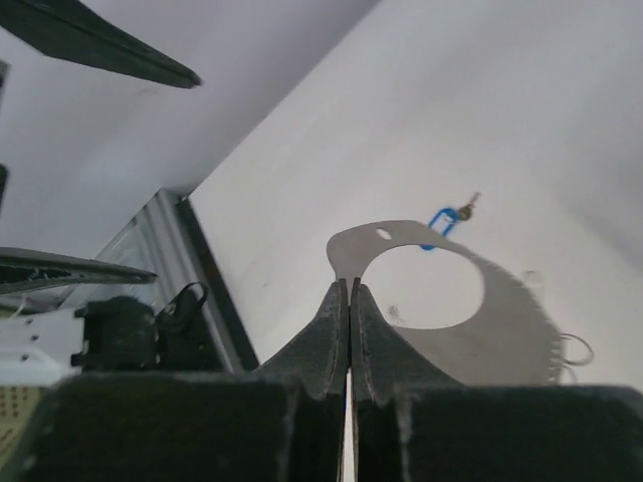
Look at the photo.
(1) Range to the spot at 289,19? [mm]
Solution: I'd estimate 617 millimetres.
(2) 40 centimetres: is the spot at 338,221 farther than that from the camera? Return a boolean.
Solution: true
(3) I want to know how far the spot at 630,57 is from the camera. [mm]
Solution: Roughly 374 millimetres.
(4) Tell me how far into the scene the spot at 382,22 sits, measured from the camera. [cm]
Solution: I'd say 57.5 centimetres.
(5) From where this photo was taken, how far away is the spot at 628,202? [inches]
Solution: The spot at 628,202 sits about 13.3 inches away.
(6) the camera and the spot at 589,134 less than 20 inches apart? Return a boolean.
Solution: true
